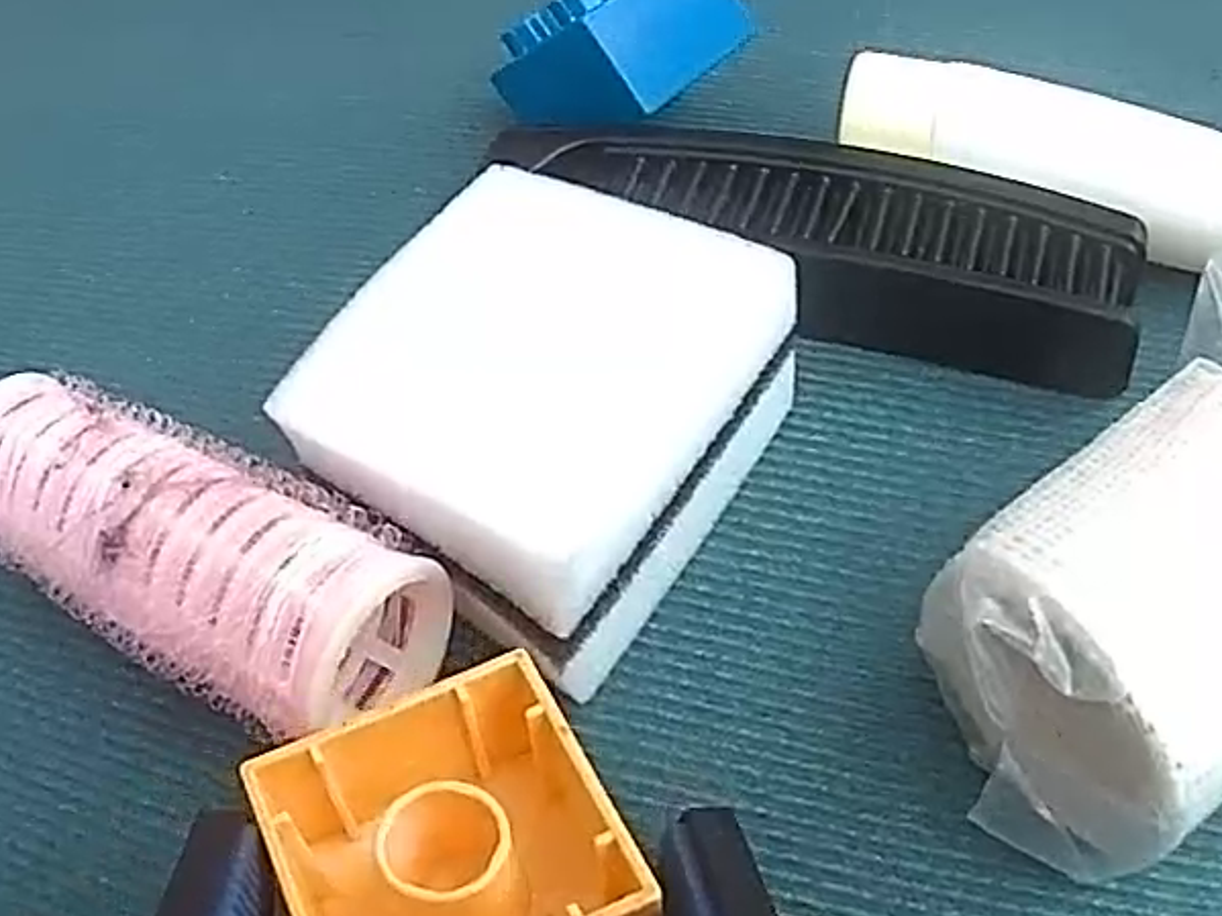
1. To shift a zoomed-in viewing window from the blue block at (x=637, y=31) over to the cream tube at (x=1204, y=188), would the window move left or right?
right
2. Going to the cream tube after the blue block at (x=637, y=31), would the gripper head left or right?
right
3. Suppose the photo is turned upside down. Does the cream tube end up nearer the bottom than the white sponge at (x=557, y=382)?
yes
